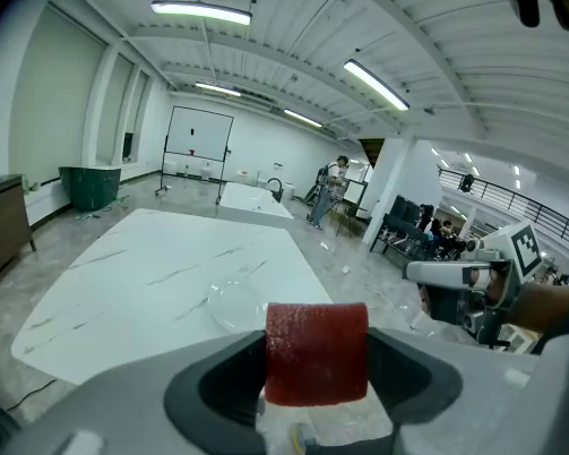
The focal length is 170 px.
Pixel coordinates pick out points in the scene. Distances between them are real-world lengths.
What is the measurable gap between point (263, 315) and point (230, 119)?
3.994 meters

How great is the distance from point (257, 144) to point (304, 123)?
1.703 meters

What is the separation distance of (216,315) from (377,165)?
480.3 centimetres

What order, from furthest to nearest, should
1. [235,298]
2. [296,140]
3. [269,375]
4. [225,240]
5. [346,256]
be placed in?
[296,140]
[346,256]
[225,240]
[235,298]
[269,375]

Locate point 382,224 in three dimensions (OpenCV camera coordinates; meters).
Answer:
(1.924, -0.087, 3.012)

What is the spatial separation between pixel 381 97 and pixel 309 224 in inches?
120.40

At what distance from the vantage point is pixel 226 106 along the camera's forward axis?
494.3cm

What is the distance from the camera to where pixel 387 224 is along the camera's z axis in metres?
3.022

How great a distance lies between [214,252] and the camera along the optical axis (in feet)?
1.750

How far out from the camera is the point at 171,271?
1.320ft

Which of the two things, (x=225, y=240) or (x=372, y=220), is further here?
(x=372, y=220)

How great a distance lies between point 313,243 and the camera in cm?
284.9

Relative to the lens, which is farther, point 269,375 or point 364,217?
point 364,217

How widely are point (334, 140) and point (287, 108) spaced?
6.162 feet

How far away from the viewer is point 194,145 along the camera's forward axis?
10.953ft

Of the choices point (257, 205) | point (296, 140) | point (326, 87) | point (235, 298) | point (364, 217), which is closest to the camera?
point (235, 298)

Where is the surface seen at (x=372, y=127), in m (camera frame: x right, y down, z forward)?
(2.357, -2.890, 4.077)

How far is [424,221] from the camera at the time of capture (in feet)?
8.501

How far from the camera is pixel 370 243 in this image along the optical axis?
11.639ft

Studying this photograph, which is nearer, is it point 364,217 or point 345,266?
point 345,266

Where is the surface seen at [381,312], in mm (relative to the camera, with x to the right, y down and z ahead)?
(1017, 905, 1482)

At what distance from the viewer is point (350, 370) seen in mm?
82

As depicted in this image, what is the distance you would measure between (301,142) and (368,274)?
5.061m
